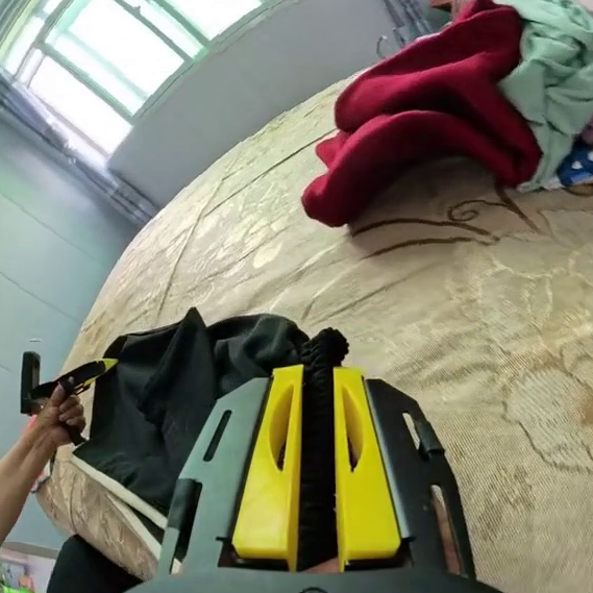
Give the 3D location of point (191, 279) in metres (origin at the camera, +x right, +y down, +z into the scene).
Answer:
(-0.300, -0.058, 0.828)

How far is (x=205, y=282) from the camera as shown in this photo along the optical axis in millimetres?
751

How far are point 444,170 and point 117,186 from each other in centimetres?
347.3

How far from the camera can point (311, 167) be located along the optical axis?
800mm

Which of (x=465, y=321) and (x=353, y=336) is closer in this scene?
(x=465, y=321)

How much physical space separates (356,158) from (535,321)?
0.315 meters

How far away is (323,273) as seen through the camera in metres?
0.461

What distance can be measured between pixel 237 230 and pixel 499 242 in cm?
67.5

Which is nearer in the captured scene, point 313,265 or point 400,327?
point 400,327

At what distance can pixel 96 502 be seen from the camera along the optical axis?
1.553ft

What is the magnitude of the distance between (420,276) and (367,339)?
0.341ft

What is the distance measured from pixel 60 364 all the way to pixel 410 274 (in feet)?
10.040

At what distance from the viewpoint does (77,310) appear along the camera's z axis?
2.550m

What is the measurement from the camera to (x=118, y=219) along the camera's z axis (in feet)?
10.477

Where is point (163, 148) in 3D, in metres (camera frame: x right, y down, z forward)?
(-1.317, -1.548, 2.700)

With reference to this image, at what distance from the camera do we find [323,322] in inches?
15.46

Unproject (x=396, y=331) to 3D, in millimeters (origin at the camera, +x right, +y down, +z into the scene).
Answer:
(111, 36, 312)

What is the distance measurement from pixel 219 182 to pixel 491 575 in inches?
63.88

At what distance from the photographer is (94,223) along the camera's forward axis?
2937 mm

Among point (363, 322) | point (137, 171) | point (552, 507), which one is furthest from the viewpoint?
point (137, 171)

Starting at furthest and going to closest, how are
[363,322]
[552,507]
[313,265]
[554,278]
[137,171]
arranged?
1. [137,171]
2. [313,265]
3. [363,322]
4. [554,278]
5. [552,507]

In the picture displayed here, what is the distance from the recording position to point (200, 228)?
1.095 metres

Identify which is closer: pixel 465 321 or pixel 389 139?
pixel 465 321
